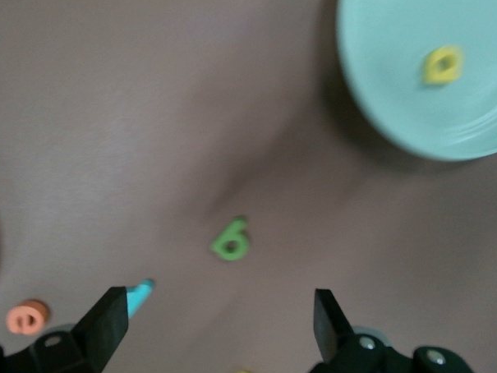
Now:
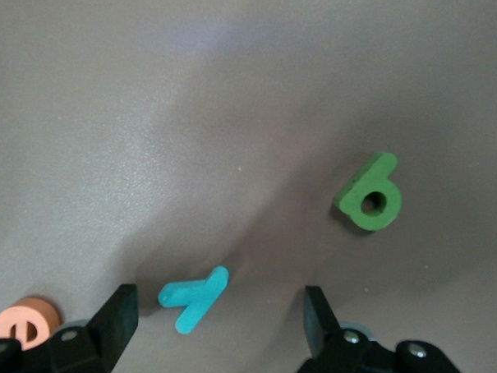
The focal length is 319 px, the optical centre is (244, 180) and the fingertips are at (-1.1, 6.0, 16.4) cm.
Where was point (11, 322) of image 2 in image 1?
[20, 315]
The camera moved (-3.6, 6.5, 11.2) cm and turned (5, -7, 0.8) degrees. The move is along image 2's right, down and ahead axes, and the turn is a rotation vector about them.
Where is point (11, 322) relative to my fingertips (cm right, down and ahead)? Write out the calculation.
Match in image 1: (20, 315)
Lens distortion: small
Corrected for the turn = (20, 315) rotated by (-5, 7, -0.8) degrees = (68, 340)
Disparity in x = 68 - 11 = 57 px
Pixels from centre = 68 - 244 = -176 px
Depth = (focal length * move right - pixels from centre * move ahead) / disparity = (319 * (-3.6) - (-176) * 11.2) / 57 = (-1148.4 - (-1971.2)) / 57 = 822.8 / 57 = 14.4 cm
Right of the camera ~ -10.7 cm
Down from the camera ~ 6.5 cm
From the fingertips = (right, down, depth) - fingertips = (-10.7, 6.5, 14.4) - (-1.1, 6.0, 16.4) = (-9.6, 0.5, -2.0) cm
Between the fingers? no
